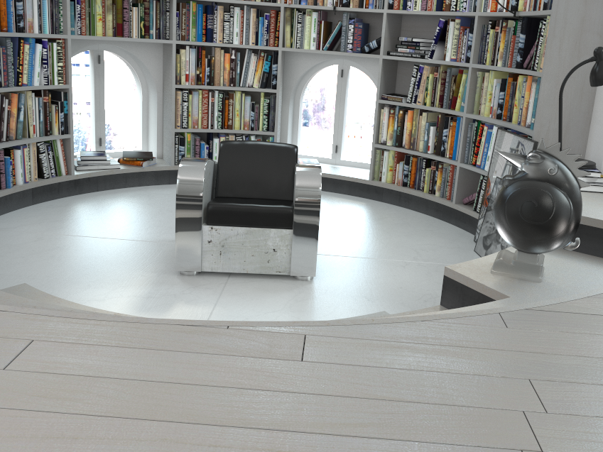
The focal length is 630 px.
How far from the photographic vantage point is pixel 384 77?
17.8 feet

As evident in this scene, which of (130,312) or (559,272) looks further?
(130,312)

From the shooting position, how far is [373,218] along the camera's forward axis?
16.8ft

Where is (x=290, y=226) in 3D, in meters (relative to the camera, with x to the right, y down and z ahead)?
(-0.06, 0.00, 3.64)

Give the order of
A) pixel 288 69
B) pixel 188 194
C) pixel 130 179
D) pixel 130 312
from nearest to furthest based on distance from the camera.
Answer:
1. pixel 130 312
2. pixel 188 194
3. pixel 130 179
4. pixel 288 69

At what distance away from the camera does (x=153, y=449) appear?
1.13m

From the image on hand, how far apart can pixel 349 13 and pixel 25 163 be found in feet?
9.53

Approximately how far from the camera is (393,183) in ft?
18.3

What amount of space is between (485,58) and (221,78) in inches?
92.7

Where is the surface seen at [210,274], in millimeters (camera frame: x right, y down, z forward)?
(-536, 283, 3761)

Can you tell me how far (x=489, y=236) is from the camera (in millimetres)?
4261

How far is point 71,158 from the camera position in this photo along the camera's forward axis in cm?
511

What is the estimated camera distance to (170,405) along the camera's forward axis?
1.26 m

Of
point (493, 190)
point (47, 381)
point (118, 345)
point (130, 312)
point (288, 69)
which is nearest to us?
point (47, 381)

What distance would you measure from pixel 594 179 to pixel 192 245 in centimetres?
226

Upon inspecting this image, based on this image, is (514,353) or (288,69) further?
(288,69)

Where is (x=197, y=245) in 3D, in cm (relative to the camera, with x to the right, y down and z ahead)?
(-60, 11, 364)

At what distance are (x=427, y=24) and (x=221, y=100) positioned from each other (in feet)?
6.42

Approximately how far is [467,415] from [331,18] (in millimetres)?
5016

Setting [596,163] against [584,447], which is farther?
[596,163]

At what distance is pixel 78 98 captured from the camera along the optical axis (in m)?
22.4

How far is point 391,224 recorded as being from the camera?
4961mm

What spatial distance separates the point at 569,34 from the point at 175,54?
3.23 metres
